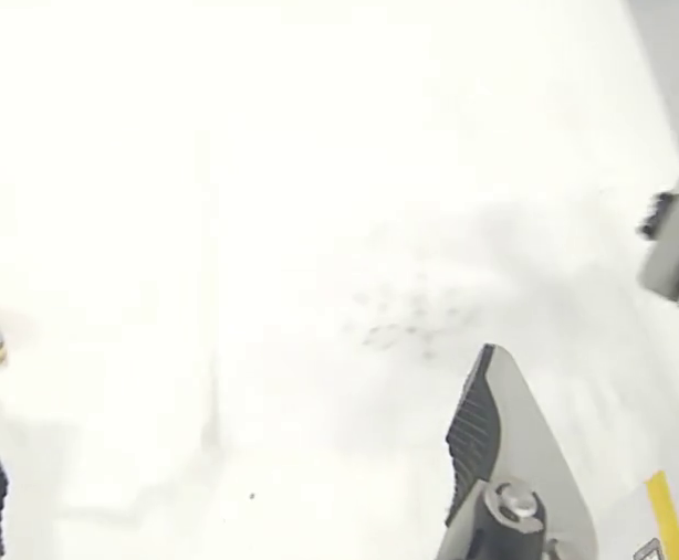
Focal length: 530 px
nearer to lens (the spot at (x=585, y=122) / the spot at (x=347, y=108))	The spot at (x=347, y=108).
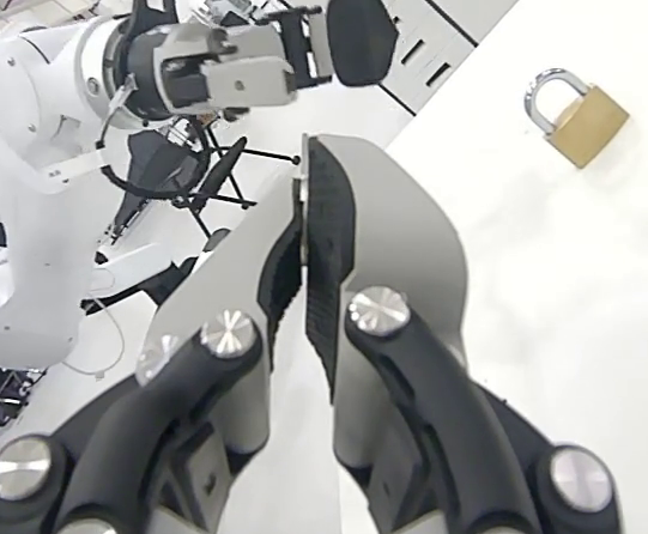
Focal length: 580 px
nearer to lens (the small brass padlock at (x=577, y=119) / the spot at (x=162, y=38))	The spot at (x=162, y=38).
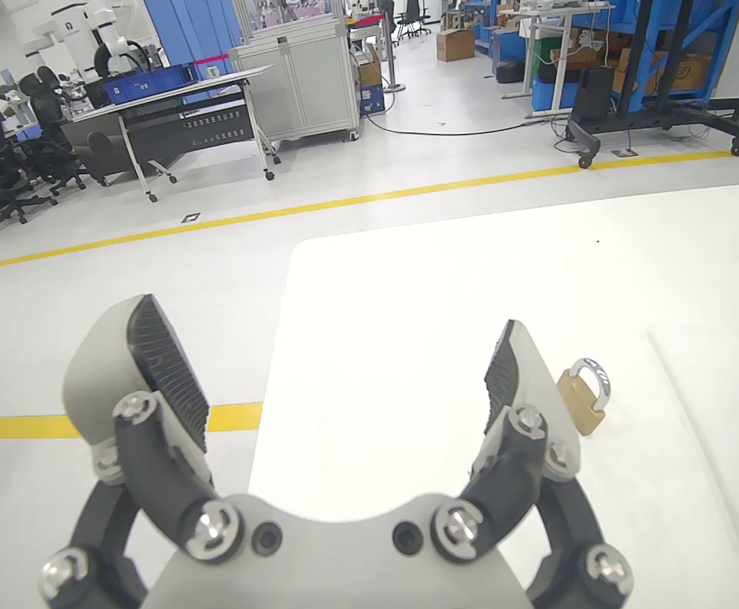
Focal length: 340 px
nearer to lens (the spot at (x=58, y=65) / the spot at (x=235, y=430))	The spot at (x=235, y=430).
